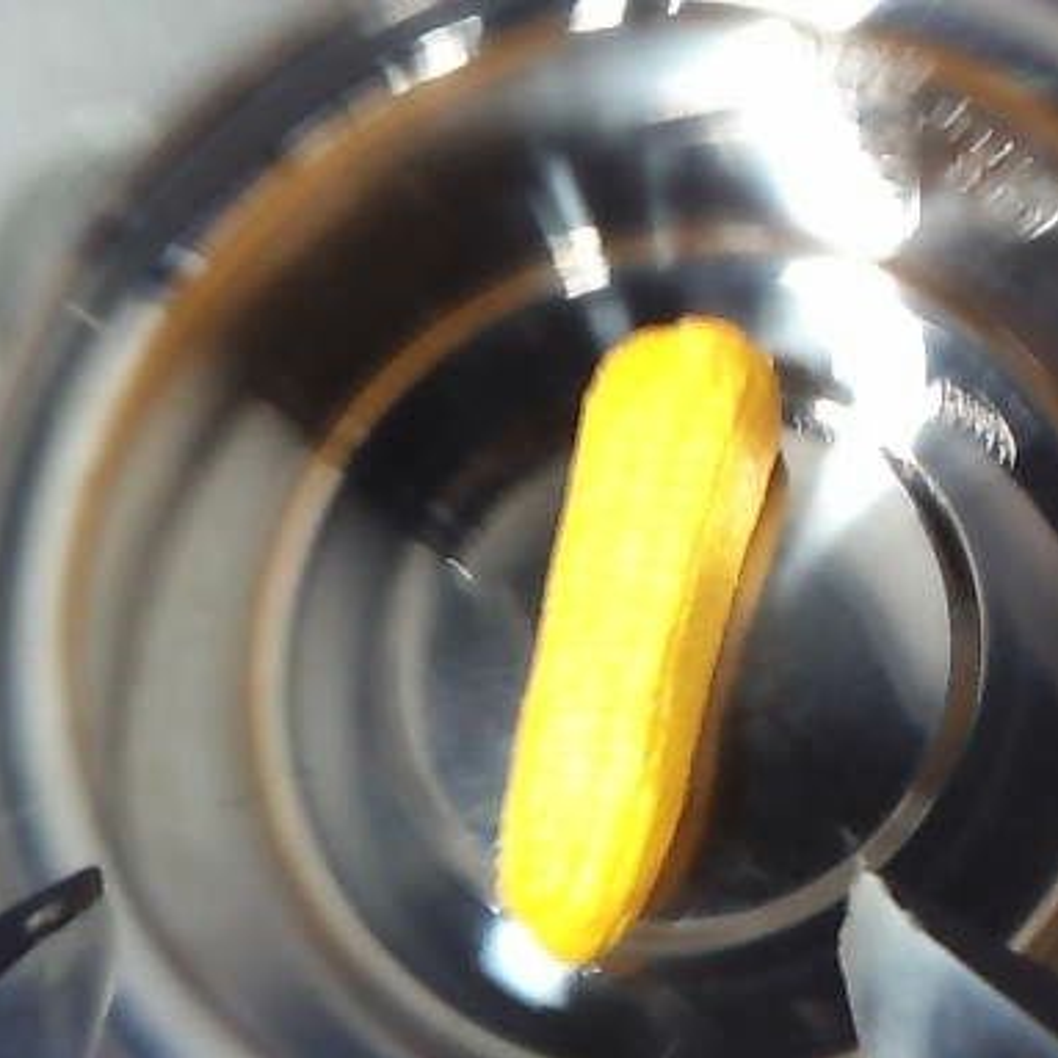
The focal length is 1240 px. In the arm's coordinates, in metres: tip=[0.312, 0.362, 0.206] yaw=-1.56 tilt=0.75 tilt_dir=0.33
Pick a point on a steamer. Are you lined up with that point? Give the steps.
Steamer: at (125, 691)
Where the gripper would land if lowered vertically: (660, 993)
Offset right in the picture ≈ -0.091 m
Offset up in the picture ≈ 0.052 m
Picture right, in the arm's axes = (cos(yaw), sin(yaw)) = (cos(-1.56), sin(-1.56)) = (0.011, -1.000)
Picture up, in the arm's axes = (-sin(yaw), cos(yaw)) = (1.000, 0.011)
Move = offset right × picture right + offset up × picture up = -0.091 × (0.011, -1.000) + 0.052 × (1.000, 0.011) = (0.051, 0.092) m
Target = tip + move = (0.312, 0.362) + (0.051, 0.092) = (0.363, 0.454) m
Length of the move = √(0.051² + 0.092²) = 0.105 m
Lined up (within 0.02 m)? 0.105 ≥ 0.02, so no
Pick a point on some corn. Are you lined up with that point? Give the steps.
Corn: at (639, 639)
Where the gripper would land if lowered vertically: (660, 993)
Offset right in the picture ≈ 0.006 m
Offset up in the picture ≈ 0.062 m
Picture right, in the arm's axes = (cos(yaw), sin(yaw)) = (cos(-1.56), sin(-1.56)) = (0.011, -1.000)
Picture up, in the arm's axes = (-sin(yaw), cos(yaw)) = (1.000, 0.011)
Move = offset right × picture right + offset up × picture up = 0.006 × (0.011, -1.000) + 0.062 × (1.000, 0.011) = (0.062, -0.005) m
Target = tip + move = (0.312, 0.362) + (0.062, -0.005) = (0.374, 0.357) m
Length of the move = √(0.062² + (-0.005)²) = 0.062 m
Lined up (within 0.02 m)? 0.062 ≥ 0.02, so no
